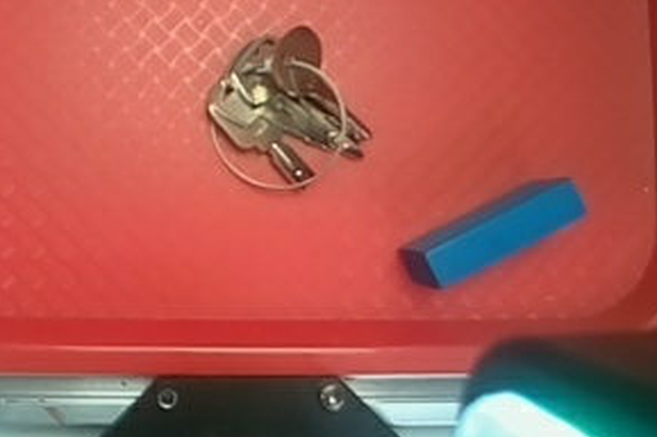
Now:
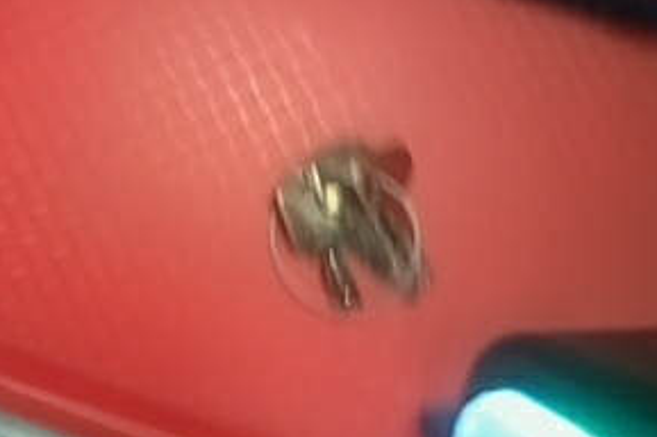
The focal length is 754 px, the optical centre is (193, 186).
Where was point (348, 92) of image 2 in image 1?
out of view
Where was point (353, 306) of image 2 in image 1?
[307, 179]
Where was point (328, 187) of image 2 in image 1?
[250, 85]
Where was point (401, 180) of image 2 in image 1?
[313, 60]
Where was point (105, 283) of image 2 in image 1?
[87, 234]
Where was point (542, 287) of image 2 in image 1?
[471, 110]
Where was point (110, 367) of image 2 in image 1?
[116, 306]
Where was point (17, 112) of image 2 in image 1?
out of view
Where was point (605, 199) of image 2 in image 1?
[502, 13]
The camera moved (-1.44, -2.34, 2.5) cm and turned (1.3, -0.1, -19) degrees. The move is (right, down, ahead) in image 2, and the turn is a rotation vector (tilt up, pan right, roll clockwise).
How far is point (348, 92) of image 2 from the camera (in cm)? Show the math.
In image 1: out of view, so can't triangulate
Estimated depth: about 28.1 cm
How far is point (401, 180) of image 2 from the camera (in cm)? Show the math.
In image 1: (313, 60)
Lens distortion: small
Corrected for the turn = (313, 60) rotated by (-1.3, 0.1, 19) degrees = (346, 123)
Disparity in y = 123 - 180 = -57 px
Pixels from centre = 123 - 186 = -63 px
Depth = (focal length * move down - pixels from centre * move ahead) / disparity = (754 * (-2.34) - (-63) * 2.5) / (-57) = (-1764.36 - (-157.5)) / (-57) = -1606.86 / (-57) = 28.2 cm
